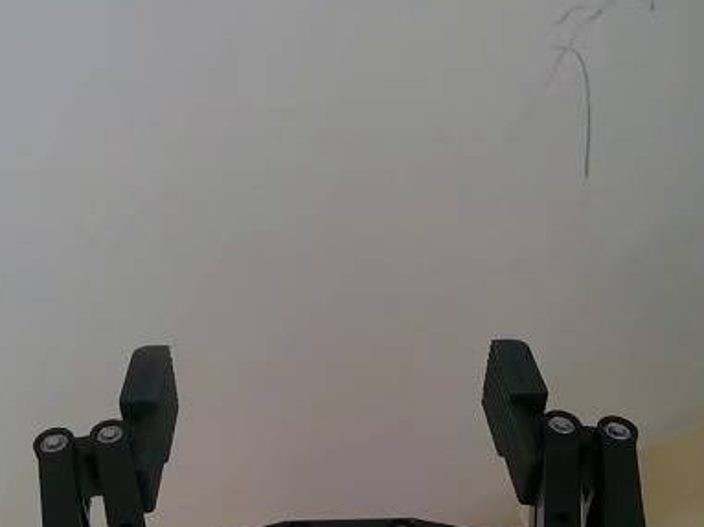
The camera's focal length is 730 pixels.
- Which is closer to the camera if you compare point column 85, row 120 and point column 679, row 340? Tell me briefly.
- Looks like point column 85, row 120.
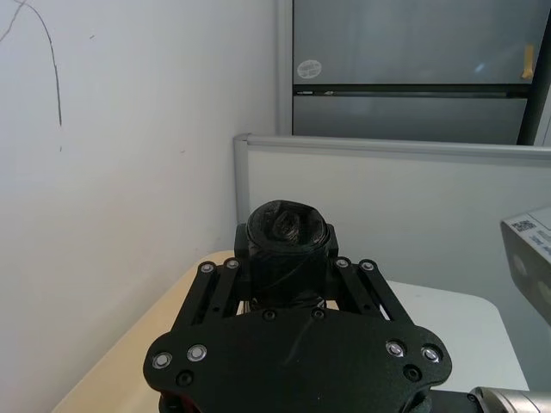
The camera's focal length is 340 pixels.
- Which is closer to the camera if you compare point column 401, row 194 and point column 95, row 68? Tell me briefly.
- Looks like point column 95, row 68.
